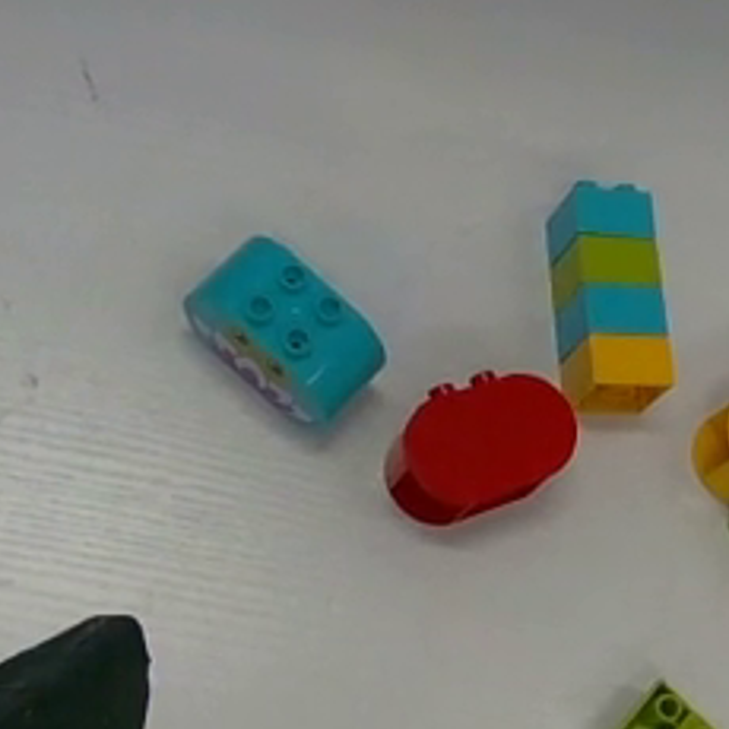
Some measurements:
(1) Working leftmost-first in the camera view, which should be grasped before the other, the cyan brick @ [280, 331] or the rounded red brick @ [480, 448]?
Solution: the cyan brick
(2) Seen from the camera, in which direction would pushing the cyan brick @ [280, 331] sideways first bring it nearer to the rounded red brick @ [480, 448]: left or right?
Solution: right
